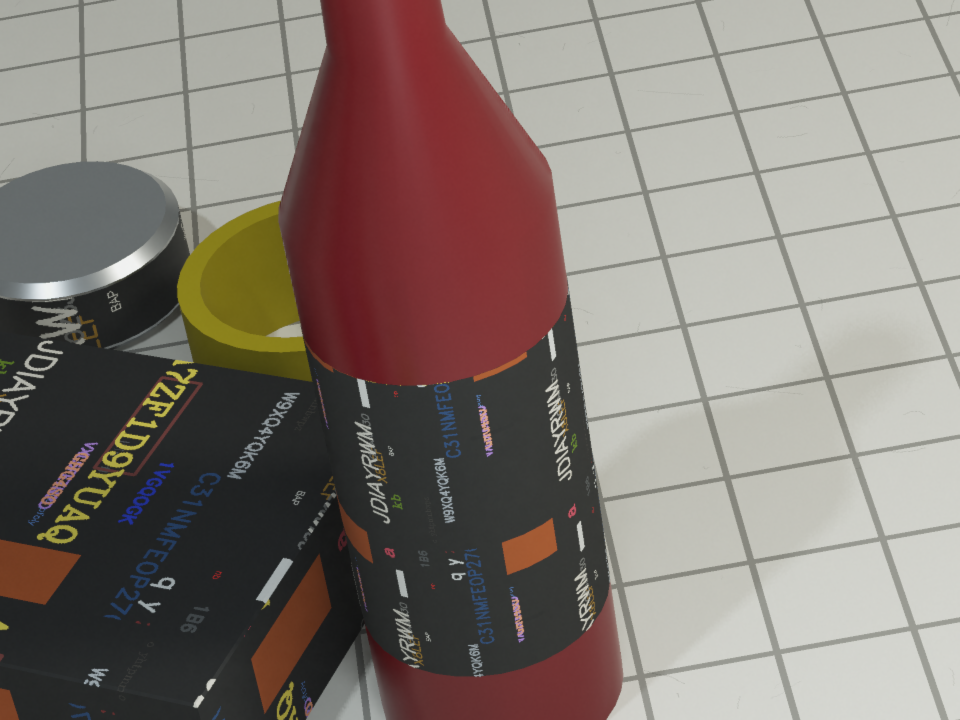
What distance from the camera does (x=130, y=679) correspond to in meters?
0.870

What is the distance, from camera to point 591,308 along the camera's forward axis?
3.528 ft

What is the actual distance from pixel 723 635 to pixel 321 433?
0.466 ft

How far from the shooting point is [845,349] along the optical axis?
103.7cm

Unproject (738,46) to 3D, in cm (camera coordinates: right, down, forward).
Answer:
(10.4, -12.6, 119.9)

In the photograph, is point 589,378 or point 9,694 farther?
point 589,378

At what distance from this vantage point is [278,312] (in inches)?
42.78

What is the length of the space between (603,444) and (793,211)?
0.474 feet

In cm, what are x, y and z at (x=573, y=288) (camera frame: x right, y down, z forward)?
(3.4, -2.6, 108.6)

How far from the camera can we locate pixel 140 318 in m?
1.089

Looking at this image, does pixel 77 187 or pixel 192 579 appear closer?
pixel 192 579

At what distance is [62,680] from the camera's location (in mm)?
875

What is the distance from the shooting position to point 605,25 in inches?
48.24

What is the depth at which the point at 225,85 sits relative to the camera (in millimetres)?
1228

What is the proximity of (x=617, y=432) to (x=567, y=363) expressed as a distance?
186mm

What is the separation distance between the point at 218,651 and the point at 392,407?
10.7 cm

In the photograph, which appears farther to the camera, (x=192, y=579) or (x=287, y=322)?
(x=287, y=322)

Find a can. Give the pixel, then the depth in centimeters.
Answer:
[89,253], 108.3 centimeters
